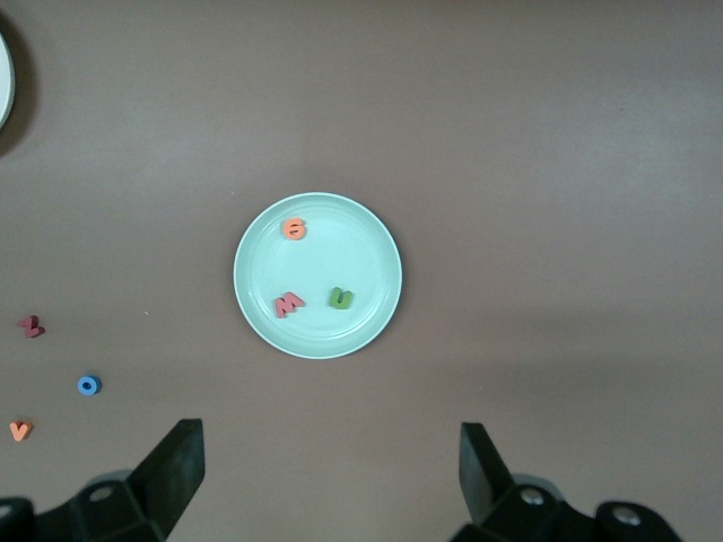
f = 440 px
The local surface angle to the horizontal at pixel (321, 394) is 0°.
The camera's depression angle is 83°.
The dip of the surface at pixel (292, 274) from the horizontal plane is 2°.
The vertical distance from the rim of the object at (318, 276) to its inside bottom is 1.9 cm.
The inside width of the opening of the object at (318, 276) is 18.7 cm.
